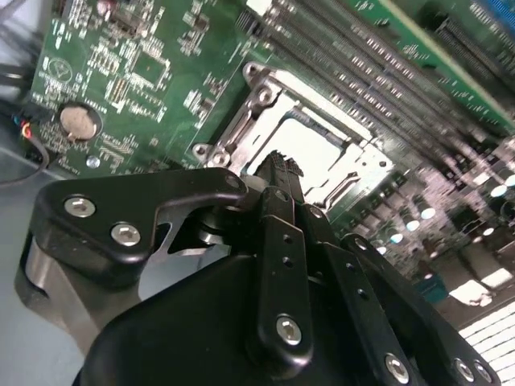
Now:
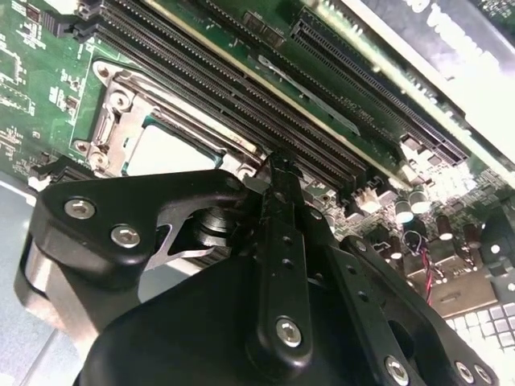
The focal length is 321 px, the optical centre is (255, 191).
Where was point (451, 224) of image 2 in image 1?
out of view
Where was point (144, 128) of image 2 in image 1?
[281, 123]
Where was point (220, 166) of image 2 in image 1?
[342, 156]
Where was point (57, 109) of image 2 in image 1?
[188, 113]
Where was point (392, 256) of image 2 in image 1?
[484, 233]
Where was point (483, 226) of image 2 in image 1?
out of view
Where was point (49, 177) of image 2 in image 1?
hidden
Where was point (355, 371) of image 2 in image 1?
on the gripper
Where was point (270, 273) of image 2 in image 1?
on the gripper
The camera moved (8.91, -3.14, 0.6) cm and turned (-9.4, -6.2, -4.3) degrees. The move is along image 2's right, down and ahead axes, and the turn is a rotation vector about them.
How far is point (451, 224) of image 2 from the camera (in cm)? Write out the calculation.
In image 1: out of view, so can't triangulate
Depth by eye ≈ 17.0 cm
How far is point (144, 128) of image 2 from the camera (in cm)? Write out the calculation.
In image 1: (281, 123)
Lens distortion: small
Corrected for the turn = (281, 123) rotated by (9.4, 6.2, 4.3) degrees = (326, 68)
Shift in x = 326 − 144 = 182 px
Pixels from centre = 326 − 255 = 71 px
Depth = (focal length × move right − pixels from centre × move ahead) / shift = (321 × 8.91 − 71 × 0.6) / 182 = (2860.11 − 42.6) / 182 = 2817.51 / 182 = 15.5 cm
